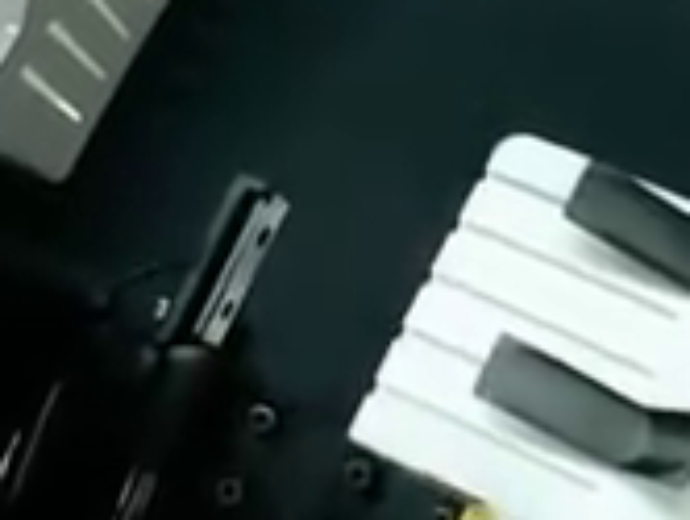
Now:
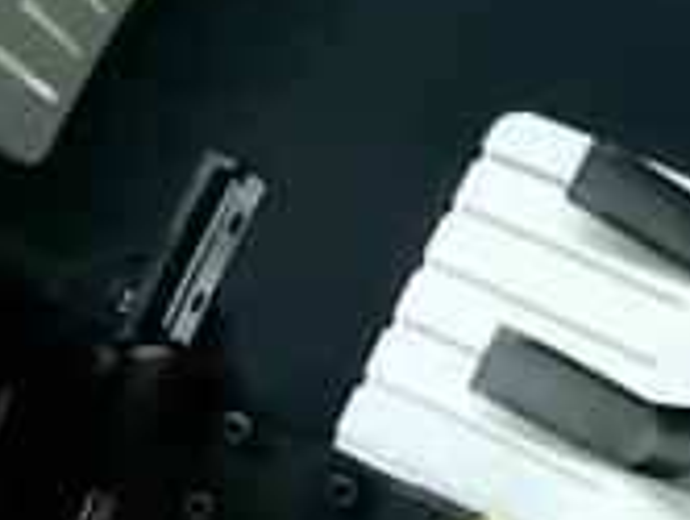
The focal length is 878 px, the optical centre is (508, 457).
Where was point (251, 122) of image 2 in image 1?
[269, 143]
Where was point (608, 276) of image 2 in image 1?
[604, 289]
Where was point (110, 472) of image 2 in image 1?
[148, 460]
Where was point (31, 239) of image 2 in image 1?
[58, 251]
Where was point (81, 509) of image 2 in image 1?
[119, 494]
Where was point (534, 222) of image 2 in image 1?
[534, 239]
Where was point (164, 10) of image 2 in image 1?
[183, 34]
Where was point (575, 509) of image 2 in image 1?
[570, 506]
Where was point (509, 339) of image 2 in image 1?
[510, 347]
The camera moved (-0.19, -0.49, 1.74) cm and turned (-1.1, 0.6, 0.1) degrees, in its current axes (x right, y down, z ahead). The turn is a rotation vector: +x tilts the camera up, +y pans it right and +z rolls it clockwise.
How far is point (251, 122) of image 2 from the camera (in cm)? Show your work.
Same point in image 1: (269, 143)
Lens distortion: too large to triangulate
Depth by eye ≈ 28.8 cm
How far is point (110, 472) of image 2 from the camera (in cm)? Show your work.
Same point in image 1: (148, 460)
Lens distortion: too large to triangulate
Depth by eye ≈ 13.2 cm
